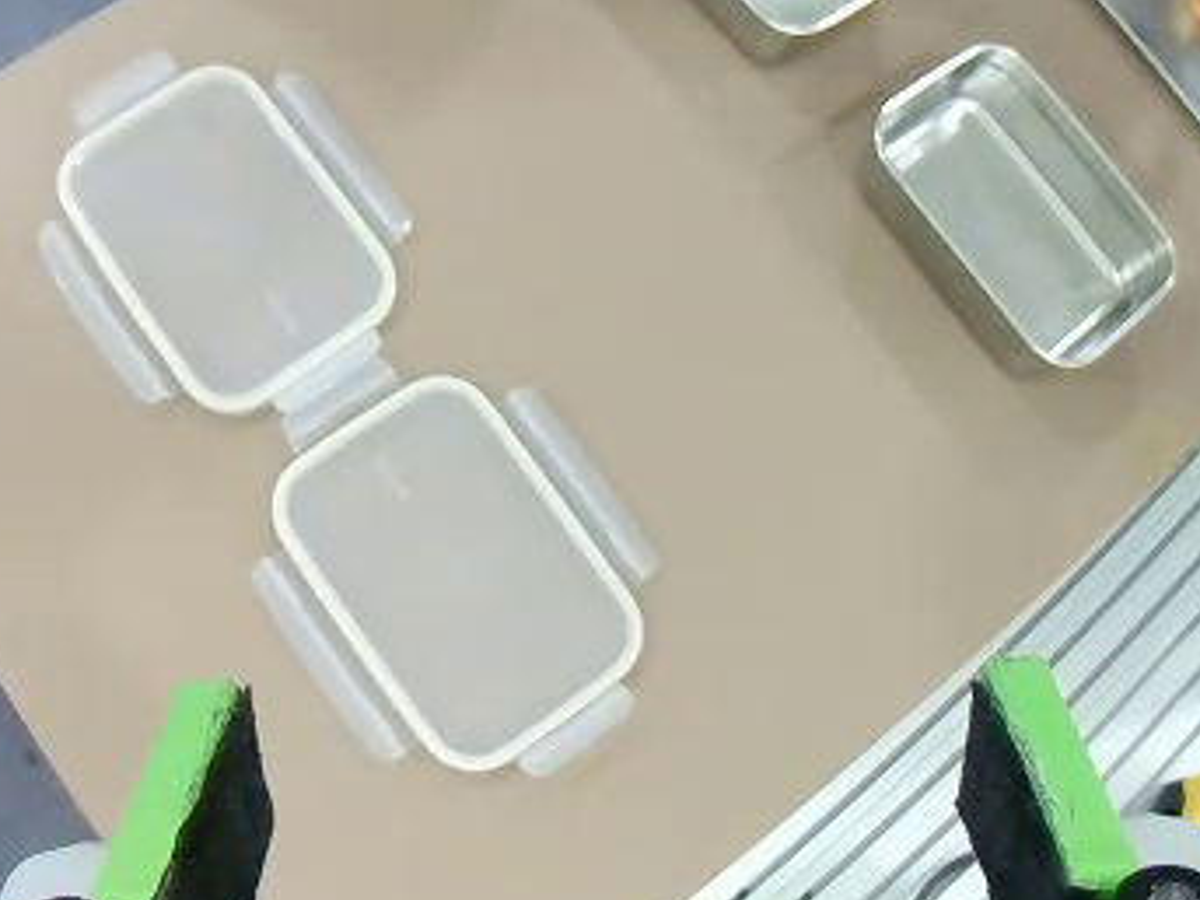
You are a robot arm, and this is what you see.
[request] Please work out how wide the clip-lock lid at (201, 201) is.
[reply] 5.1 in
[request] Can you tell how far the clip-lock lid at (201, 201) is from the camera?
[reply] 26.3 in
